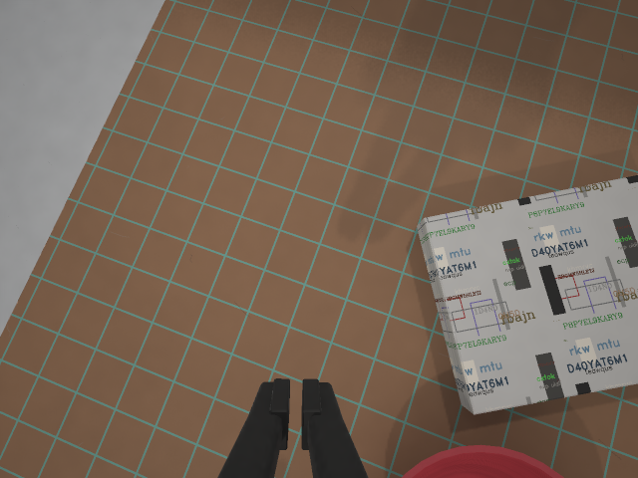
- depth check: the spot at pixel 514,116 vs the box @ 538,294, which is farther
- The spot at pixel 514,116.
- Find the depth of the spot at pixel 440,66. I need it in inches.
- 9.8 inches.
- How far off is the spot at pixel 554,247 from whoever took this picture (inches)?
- 7.9 inches.
